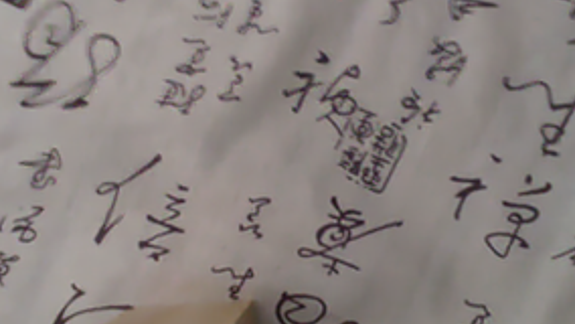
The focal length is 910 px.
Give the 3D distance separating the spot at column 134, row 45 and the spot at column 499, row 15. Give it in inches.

6.0 inches

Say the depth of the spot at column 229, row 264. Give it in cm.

38.9 centimetres

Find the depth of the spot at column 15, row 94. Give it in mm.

395 millimetres

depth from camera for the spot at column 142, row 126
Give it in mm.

389 millimetres

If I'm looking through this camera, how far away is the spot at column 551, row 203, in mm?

379 millimetres

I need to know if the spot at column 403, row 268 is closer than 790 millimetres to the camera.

yes

